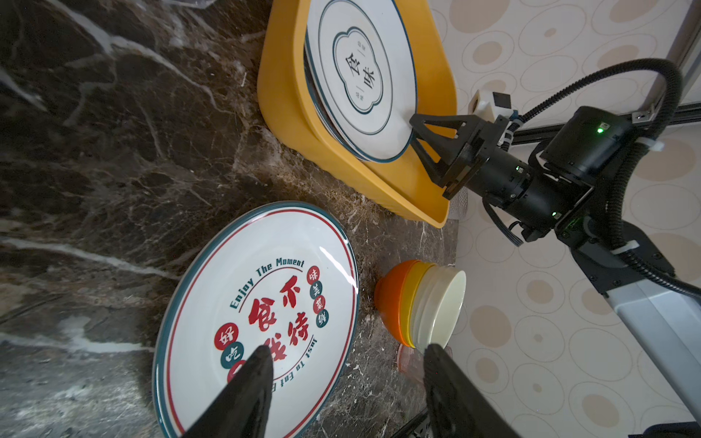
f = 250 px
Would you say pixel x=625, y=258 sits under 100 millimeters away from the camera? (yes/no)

No.

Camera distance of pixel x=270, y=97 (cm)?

Its depth is about 17.9 centimeters.

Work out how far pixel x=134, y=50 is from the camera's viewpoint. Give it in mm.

Around 145 millimeters.

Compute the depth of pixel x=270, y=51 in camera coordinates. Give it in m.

The camera is 0.176 meters from pixel x=270, y=51.

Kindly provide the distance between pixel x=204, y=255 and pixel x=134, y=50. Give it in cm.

Around 12.1 centimeters, point to point.

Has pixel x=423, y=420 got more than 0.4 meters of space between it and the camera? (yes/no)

Yes.

